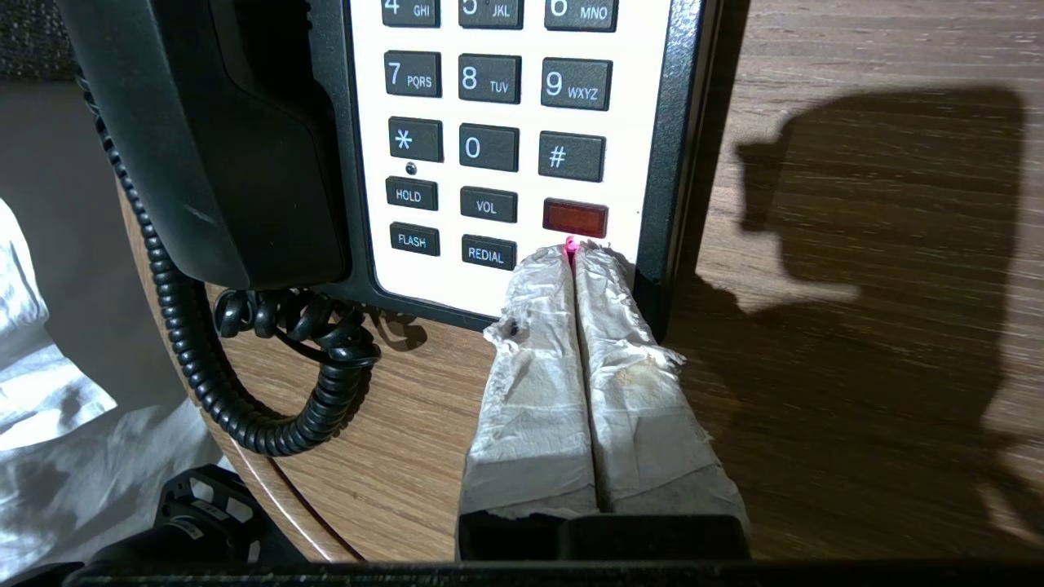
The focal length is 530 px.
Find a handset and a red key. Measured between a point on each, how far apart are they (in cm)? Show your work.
Handset: pixel (220, 139), depth ≈ 12.0 cm
Red key: pixel (576, 218), depth ≈ 12.4 cm
Difference across the image ≈ 8.4 cm
Depth difference = 12.4 − 12.0 = 0.4 cm
Distance = √(difference across the image² + depth difference²) = √(8.4² + 0.4²) = 8.4 cm
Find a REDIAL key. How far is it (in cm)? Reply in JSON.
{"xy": [488, 254], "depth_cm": 13.7}
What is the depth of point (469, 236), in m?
0.137
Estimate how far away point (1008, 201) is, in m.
0.121
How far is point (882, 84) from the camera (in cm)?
12.5
